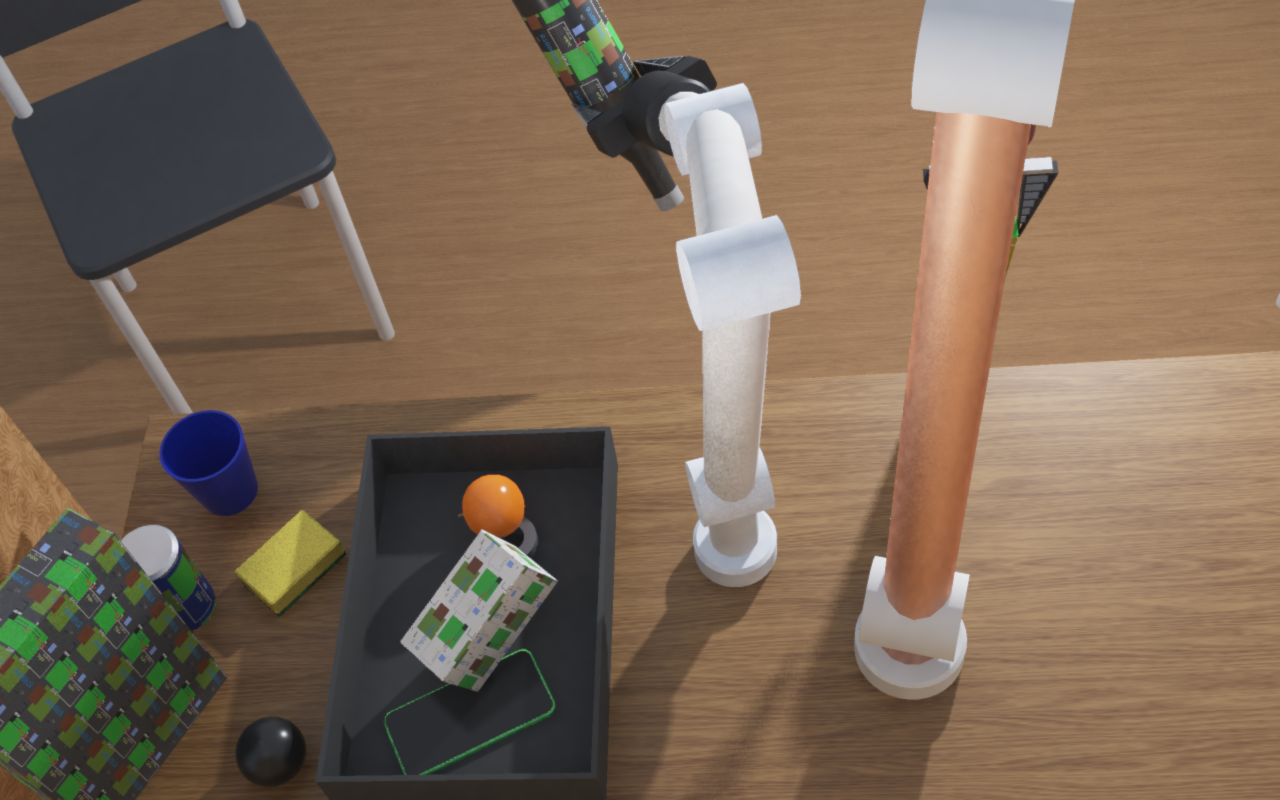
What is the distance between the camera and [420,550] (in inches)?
62.30

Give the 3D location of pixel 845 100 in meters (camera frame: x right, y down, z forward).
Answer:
(0.405, -0.590, 2.942)

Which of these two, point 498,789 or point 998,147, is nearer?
point 998,147

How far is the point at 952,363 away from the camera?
1110 mm

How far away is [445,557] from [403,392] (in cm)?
110.4

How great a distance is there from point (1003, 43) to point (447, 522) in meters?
0.884

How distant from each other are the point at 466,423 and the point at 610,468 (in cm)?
21.0

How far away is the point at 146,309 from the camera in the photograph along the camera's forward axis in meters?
2.810

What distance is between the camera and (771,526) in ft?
4.994

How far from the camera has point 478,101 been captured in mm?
3040

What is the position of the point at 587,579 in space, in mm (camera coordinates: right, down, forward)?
(-54, 186, 1544)

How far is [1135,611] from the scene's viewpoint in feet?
4.819

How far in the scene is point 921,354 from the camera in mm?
1122

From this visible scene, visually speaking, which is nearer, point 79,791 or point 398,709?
point 79,791

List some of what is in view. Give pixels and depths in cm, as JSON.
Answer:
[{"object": "cup", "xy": [208, 454], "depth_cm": 164.0}, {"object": "bottle", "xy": [595, 74], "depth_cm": 154.2}]

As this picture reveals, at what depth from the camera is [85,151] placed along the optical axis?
2403 mm

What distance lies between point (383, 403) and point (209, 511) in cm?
22.4
